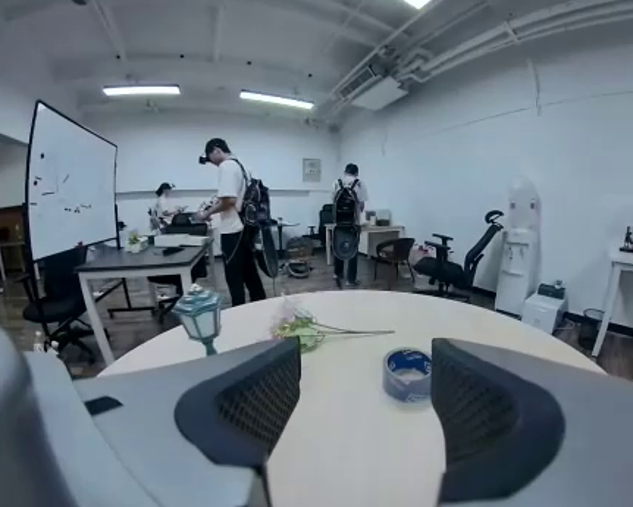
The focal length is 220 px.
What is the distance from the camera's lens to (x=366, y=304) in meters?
0.693

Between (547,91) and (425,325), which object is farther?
(547,91)

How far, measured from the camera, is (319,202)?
5.289 m

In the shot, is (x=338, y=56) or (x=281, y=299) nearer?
(x=281, y=299)

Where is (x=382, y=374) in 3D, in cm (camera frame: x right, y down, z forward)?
(11.0, 21.7, 36.2)

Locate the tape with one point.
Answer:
[407,374]

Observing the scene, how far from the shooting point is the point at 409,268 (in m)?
3.125

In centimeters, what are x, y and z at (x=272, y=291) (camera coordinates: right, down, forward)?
(-57.2, 49.3, 290.5)

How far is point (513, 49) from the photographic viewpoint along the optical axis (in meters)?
1.290

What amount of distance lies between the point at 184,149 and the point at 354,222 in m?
3.940

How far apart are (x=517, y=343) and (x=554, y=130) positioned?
96.07 inches

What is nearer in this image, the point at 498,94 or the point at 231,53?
the point at 498,94

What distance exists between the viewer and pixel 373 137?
156.06 inches

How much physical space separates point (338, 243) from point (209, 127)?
152.05 inches

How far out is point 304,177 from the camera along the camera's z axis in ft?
16.660

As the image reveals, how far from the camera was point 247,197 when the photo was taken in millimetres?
1807

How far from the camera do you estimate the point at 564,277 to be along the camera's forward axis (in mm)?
1331

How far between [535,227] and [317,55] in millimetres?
3800
